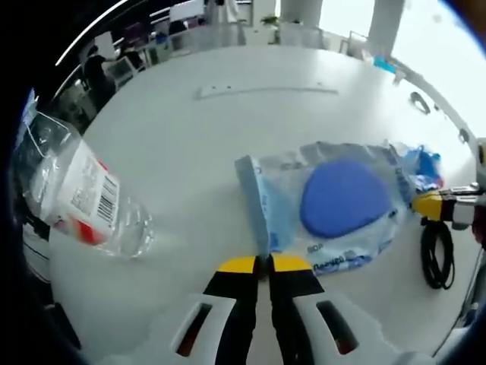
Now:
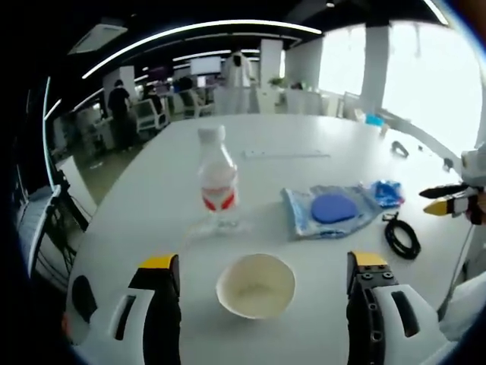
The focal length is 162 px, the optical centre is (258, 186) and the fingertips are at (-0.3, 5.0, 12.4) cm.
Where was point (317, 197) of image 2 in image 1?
[316, 169]
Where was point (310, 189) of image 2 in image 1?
[303, 151]
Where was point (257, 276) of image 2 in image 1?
out of view
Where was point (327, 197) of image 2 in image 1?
[335, 169]
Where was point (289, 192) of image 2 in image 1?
[255, 166]
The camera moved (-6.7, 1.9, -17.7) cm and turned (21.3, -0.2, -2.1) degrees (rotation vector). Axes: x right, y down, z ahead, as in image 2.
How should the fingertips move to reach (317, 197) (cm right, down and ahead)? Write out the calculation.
Same point in image 1: (316, 169)
Lens distortion: small
Corrected for the turn = (316, 169) rotated by (-21.3, 0.2, 2.1) degrees = (318, 233)
Shift in y = 233 − 197 = 36 px
Pixels from centre = 233 − 186 = 47 px
Depth = (focal length × move down − pixels from centre × move ahead) / shift = (162 × 1.9 − 47 × (-17.7)) / 36 = (307.8 − (-831.9)) / 36 = 1139.7 / 36 = 31.7 cm
Right of the camera ≈ 12.3 cm
Down from the camera ≈ 2.2 cm
Offset = (right, down, depth) − fingertips = (12.3, 2.2, 31.7) − (-0.3, 5.0, 12.4) = (12.6, -2.8, 19.3) cm
Would the fingertips close on that exact spot? no
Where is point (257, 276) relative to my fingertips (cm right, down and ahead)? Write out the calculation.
Same point in image 1: out of view, so can't triangulate
Depth by eye ≈ 16.6 cm
Right of the camera ≈ -0.1 cm
Down from the camera ≈ 10.3 cm
Offset = (right, down, depth) − fingertips = (-0.1, 10.3, 16.6) − (-0.3, 5.0, 12.4) = (0.2, 5.3, 4.2) cm
Would the fingertips close on that exact spot? no
